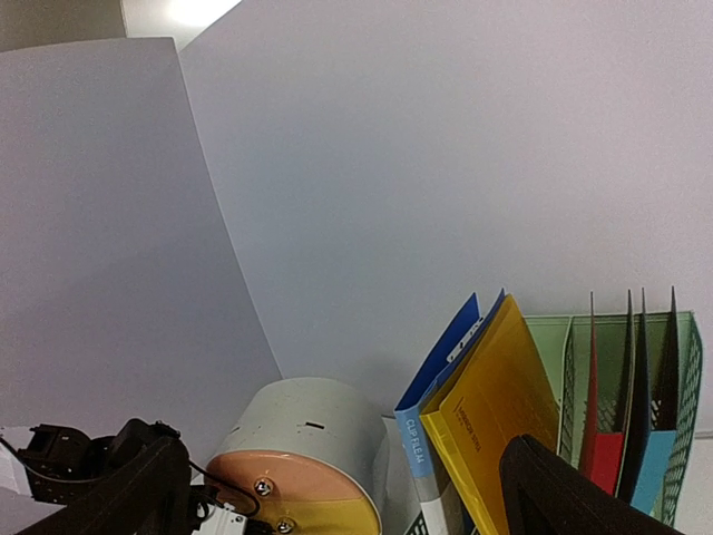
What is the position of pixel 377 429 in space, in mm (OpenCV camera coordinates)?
(40, 224, 500)

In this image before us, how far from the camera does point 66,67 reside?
1.816 ft

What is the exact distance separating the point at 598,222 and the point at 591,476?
35.0cm

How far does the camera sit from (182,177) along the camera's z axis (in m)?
0.788

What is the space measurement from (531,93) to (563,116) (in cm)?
5.2

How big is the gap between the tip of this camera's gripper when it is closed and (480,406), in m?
0.279

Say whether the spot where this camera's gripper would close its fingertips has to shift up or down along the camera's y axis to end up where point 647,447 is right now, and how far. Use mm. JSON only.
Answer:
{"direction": "down", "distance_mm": 69}

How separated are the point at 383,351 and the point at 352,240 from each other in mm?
231

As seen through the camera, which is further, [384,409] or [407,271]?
[384,409]

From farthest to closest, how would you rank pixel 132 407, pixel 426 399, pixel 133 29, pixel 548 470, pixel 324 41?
1. pixel 133 29
2. pixel 132 407
3. pixel 324 41
4. pixel 426 399
5. pixel 548 470

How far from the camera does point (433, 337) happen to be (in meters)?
0.665

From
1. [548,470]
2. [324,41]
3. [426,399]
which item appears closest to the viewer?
[548,470]

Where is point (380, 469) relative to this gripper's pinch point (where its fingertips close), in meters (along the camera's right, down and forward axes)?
(0.042, 0.208, 0.354)

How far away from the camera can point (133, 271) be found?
68.4cm

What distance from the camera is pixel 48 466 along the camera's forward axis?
0.793ft

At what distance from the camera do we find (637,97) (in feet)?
1.155

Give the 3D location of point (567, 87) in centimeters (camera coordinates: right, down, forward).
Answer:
(28.3, -23.3, 40.1)

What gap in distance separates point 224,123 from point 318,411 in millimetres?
625

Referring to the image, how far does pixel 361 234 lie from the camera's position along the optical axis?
0.671 metres

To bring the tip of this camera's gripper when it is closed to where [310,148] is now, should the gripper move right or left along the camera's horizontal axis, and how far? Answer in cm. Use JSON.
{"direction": "left", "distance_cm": 6.8}

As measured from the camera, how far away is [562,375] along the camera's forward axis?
45.5 centimetres

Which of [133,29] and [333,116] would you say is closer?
[333,116]

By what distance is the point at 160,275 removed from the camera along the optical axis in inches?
28.99

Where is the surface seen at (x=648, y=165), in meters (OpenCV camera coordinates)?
(0.386, -0.132, 0.375)

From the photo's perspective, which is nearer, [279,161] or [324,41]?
[324,41]

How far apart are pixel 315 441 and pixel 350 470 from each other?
0.052 m

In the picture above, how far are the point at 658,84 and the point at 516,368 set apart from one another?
1.317 ft
